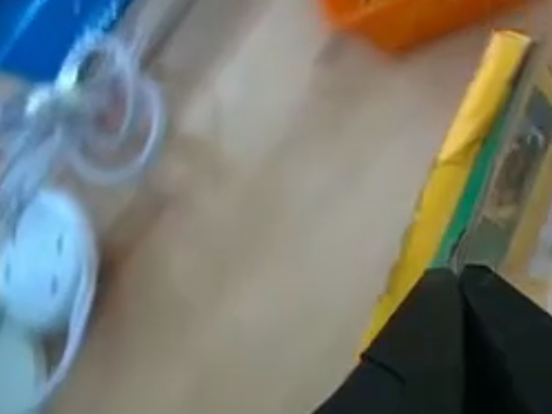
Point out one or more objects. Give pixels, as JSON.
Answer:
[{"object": "crayon box", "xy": [497, 184]}]

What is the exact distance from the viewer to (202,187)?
0.370 metres

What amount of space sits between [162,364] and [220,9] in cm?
19.1

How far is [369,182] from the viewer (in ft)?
1.087

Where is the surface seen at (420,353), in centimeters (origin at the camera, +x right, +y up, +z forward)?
(1.5, -1.5, 7.5)

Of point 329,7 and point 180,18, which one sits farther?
point 180,18

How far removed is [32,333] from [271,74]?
0.556ft

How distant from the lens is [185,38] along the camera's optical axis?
40.6 centimetres

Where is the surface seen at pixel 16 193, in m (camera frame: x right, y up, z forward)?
(-0.118, 0.007, 0.358)

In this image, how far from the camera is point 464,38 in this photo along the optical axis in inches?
13.12

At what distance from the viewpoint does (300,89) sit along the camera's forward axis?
0.363m

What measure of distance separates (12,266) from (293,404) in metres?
0.152

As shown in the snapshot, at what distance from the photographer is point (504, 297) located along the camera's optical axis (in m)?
0.091

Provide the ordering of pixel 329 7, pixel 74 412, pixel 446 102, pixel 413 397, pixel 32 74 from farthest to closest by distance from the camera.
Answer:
1. pixel 32 74
2. pixel 74 412
3. pixel 446 102
4. pixel 329 7
5. pixel 413 397

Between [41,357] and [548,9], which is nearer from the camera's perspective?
[548,9]

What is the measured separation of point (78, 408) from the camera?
361mm

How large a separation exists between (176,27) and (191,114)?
0.192 feet

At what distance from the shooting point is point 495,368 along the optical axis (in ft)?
0.252
